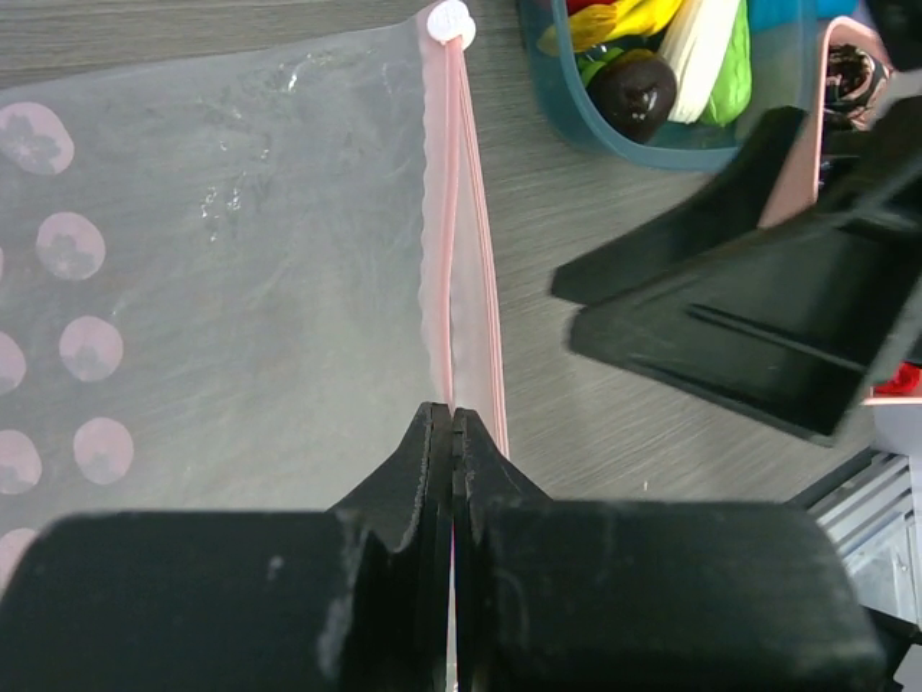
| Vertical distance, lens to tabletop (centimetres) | 34.8 |
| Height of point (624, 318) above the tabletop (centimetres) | 22.1 |
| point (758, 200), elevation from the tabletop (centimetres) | 19.5 |
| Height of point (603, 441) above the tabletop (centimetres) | 0.0 |
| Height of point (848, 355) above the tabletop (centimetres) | 26.0 |
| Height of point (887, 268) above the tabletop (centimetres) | 26.6 |
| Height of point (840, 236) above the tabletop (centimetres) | 25.9 |
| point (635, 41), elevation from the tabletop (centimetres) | 3.8 |
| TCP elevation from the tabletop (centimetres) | 21.5 |
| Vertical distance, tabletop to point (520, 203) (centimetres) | 0.0 |
